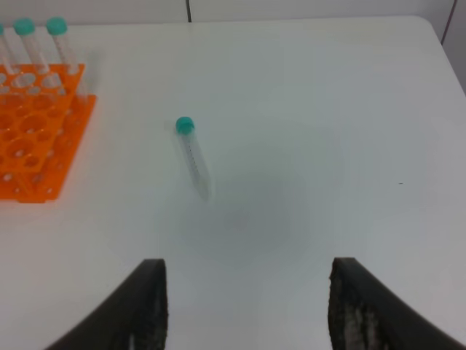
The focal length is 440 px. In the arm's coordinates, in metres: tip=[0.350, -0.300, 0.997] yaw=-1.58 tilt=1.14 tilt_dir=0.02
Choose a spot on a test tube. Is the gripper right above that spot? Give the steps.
Test tube: pixel (57, 28)
Where the gripper would land: below the picture
Offset right in the picture ≈ -0.113 m
Offset up in the picture ≈ 0.203 m
Picture right, in the arm's axes = (cos(yaw), sin(yaw)) = (cos(-1.58), sin(-1.58)) = (-0.009, -1.000)
Picture up, in the arm's axes = (-sin(yaw), cos(yaw)) = (1.000, -0.009)
Move = offset right × picture right + offset up × picture up = -0.113 × (-0.009, -1.000) + 0.203 × (1.000, -0.009) = (0.204, 0.111) m
Goal = tip + move = (0.350, -0.300) + (0.204, 0.111) = (0.554, -0.189) m
Length of the move = √(0.204² + 0.111²) = 0.232 m
Lined up (within 0.02 m)? 0.232 ≥ 0.02, so no
